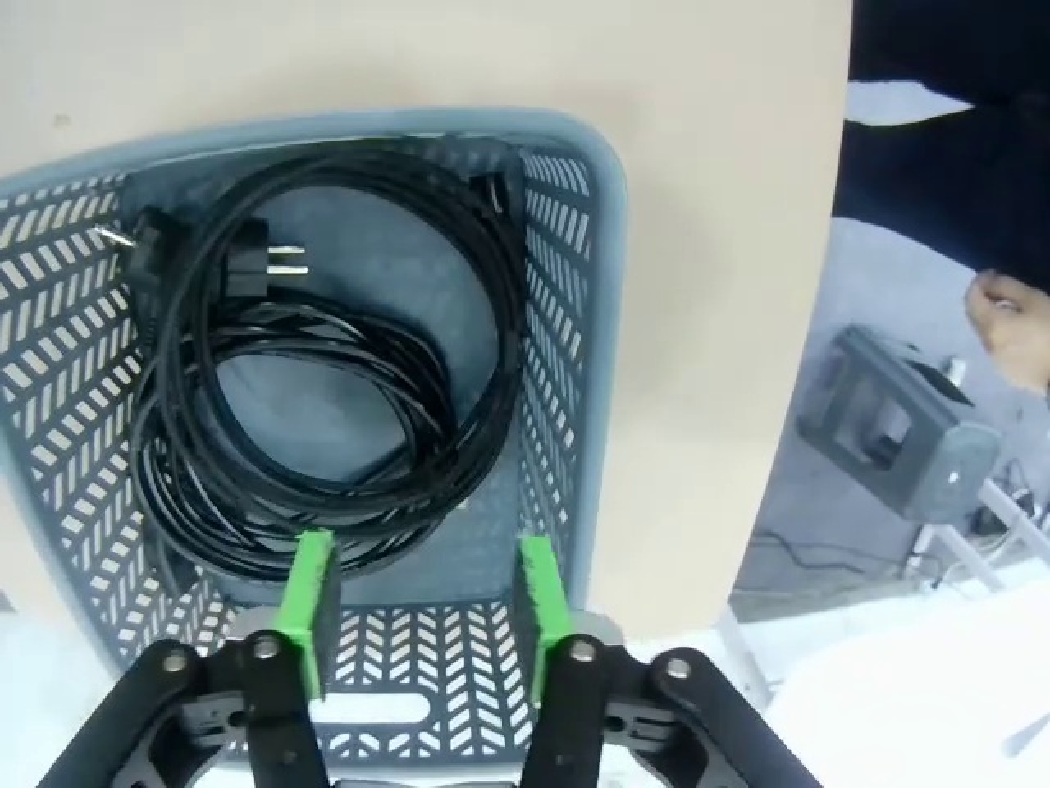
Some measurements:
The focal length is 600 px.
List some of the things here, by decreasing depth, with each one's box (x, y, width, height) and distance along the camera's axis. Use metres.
1. gray plastic step stool: [796, 325, 205, 199]; 1.380 m
2. gray plastic basket: [0, 110, 627, 657]; 0.361 m
3. black power cable: [131, 141, 394, 440]; 0.285 m

